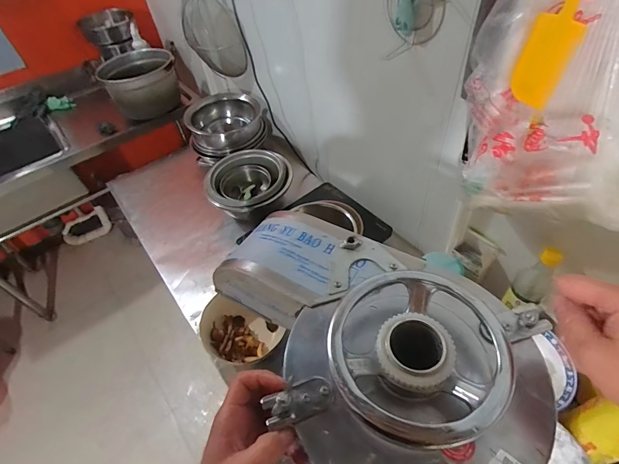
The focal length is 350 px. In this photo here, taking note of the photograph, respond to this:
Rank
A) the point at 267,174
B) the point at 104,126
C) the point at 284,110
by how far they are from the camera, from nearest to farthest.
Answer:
the point at 267,174 < the point at 284,110 < the point at 104,126

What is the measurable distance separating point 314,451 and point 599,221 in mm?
431

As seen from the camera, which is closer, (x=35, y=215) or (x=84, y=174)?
(x=35, y=215)

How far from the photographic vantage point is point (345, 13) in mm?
836

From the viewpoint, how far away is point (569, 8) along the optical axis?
428 mm

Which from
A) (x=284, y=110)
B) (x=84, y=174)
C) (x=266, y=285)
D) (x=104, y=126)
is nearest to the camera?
(x=266, y=285)

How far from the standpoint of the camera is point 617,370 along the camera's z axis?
0.780 feet

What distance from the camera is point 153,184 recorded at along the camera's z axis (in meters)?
1.233

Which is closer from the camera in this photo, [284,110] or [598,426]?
[598,426]

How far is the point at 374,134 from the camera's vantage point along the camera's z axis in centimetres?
97.6

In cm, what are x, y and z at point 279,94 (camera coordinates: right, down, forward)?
(-10.4, -48.3, 122.8)

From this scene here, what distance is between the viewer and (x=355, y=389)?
283 mm

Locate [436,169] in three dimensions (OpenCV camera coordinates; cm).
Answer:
(29.1, -14.4, 80.1)

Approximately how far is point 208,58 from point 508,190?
126.5cm

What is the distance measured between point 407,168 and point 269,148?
74.0 centimetres

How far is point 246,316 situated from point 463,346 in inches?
23.84

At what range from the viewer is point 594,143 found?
0.456 meters

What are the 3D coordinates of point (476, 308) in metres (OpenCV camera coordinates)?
(0.153, 0.070, 0.320)

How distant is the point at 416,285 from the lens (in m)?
0.347

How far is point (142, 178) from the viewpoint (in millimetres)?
1251

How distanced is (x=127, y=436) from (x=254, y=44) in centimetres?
150.0

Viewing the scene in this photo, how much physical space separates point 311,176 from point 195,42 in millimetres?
695

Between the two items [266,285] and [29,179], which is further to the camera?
[29,179]
